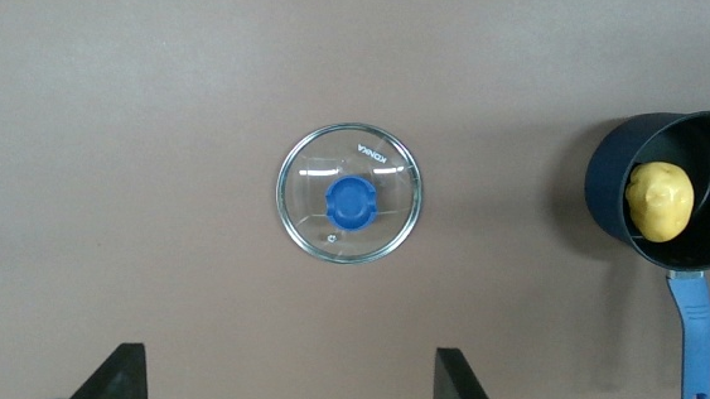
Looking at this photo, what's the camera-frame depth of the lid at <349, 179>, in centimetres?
52.8 centimetres

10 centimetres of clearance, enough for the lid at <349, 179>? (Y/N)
N

